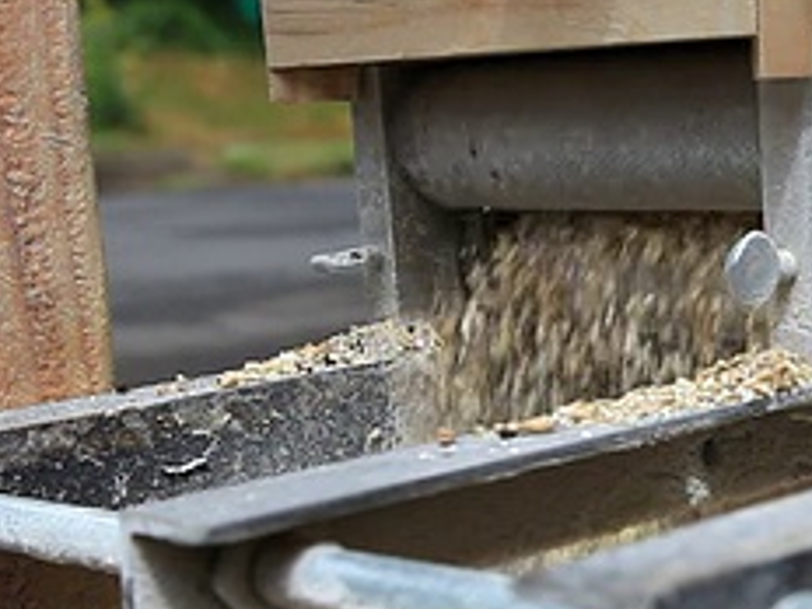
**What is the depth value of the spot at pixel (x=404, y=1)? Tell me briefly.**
122 centimeters or so.

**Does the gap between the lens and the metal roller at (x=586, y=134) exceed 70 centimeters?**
Yes.

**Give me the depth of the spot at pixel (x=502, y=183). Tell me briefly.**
Somewhere near 125 centimeters.

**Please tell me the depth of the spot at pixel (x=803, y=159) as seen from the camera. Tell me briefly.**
It's roughly 113 centimeters from the lens.

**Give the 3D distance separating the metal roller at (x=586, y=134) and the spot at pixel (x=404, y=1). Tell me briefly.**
The distance is about 8 centimeters.

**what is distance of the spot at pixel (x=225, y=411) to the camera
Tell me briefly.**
The camera is 109 centimeters from the spot at pixel (x=225, y=411).

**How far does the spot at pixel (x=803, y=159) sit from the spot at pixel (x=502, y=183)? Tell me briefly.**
They're about 17 centimeters apart.

